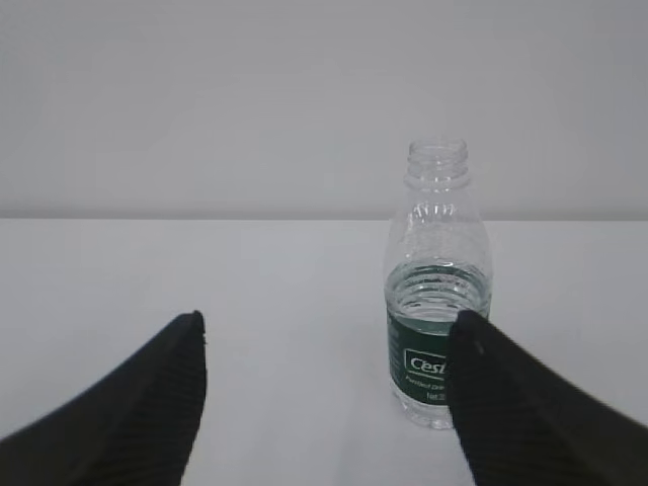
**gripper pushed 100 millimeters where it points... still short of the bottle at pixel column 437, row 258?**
yep

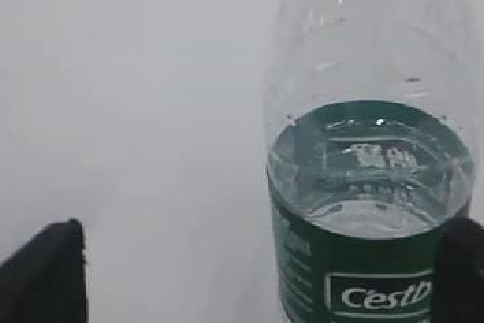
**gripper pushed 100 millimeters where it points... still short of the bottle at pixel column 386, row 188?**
nope

